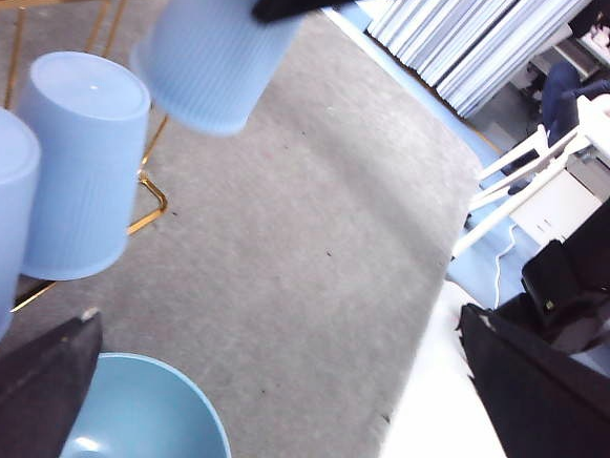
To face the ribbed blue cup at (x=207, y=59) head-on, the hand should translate three centimetres left and six centimetres up.
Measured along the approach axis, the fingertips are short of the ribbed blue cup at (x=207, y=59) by ten centimetres.
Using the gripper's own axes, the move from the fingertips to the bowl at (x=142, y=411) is eight centimetres left, thirteen centimetres down and eleven centimetres forward.
